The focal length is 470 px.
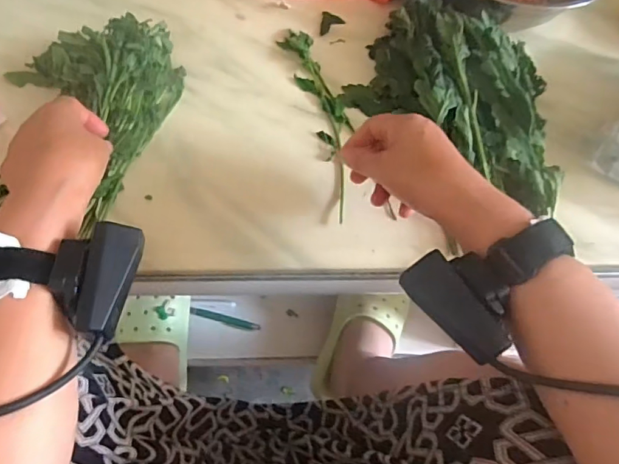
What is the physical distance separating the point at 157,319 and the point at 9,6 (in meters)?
0.454

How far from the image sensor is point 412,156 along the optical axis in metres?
0.359

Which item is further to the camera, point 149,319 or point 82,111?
point 149,319

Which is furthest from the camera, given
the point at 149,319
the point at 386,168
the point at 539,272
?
the point at 149,319

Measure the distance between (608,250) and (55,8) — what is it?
2.249ft

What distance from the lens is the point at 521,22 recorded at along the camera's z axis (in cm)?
60.5

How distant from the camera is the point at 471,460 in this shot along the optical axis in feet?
1.017

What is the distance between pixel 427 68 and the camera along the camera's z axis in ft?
1.631

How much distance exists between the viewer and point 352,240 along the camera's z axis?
45.1 centimetres

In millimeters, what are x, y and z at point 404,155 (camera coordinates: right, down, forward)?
(71, -60, 363)

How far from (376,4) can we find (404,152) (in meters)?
0.346

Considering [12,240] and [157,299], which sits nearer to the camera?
[12,240]

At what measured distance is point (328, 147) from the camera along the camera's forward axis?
1.610 ft

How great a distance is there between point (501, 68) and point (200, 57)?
33.3 cm

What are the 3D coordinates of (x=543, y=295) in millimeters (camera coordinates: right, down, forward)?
(136, 36, 295)

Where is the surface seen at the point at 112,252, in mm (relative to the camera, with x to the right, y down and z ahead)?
(-124, 12, 286)

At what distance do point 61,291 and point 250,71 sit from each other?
355 mm

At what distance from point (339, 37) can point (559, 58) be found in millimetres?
294

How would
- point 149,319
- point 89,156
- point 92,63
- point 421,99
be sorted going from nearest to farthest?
point 89,156 → point 92,63 → point 421,99 → point 149,319

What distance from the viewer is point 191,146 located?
0.473 meters

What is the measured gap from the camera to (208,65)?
1.722 feet

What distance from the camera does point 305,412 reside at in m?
0.512

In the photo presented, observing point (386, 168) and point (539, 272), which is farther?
point (386, 168)
